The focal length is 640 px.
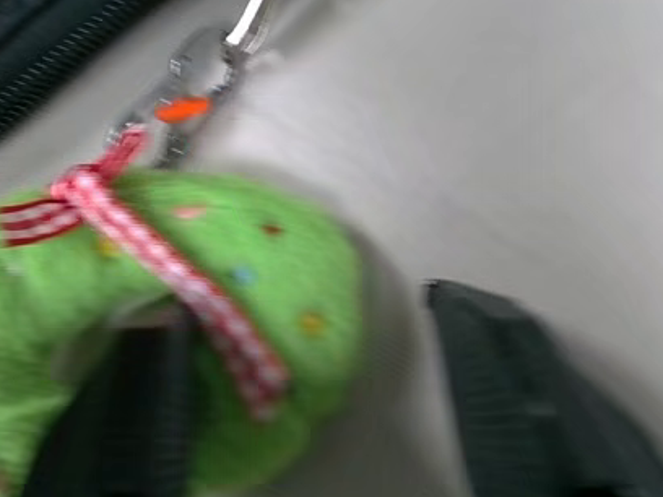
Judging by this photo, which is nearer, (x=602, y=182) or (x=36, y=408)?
(x=36, y=408)

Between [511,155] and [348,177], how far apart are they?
0.030 meters

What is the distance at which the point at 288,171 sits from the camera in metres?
0.124

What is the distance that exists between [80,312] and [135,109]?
0.166ft

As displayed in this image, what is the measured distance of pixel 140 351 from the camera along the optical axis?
8.0 cm

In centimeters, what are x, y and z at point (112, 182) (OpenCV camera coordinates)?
(-3.6, -1.1, 10.3)

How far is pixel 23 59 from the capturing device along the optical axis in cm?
12.5

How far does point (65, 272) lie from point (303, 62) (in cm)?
6.4

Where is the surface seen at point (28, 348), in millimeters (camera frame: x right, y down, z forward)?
(-46, 15, 93)

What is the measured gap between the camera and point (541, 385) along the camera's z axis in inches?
3.08

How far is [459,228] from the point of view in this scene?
121mm

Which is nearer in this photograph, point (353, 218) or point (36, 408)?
point (36, 408)

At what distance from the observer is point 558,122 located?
0.409 ft

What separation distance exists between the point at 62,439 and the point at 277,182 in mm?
68

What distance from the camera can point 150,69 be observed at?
0.132 metres

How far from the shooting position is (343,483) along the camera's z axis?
0.359ft

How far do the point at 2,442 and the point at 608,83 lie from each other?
12.0 centimetres

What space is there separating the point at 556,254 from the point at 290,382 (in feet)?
0.178

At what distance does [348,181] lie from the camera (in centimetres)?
12.4

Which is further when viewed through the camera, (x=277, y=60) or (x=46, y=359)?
(x=277, y=60)

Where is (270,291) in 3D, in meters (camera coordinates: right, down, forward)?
(-0.009, 0.007, 0.097)
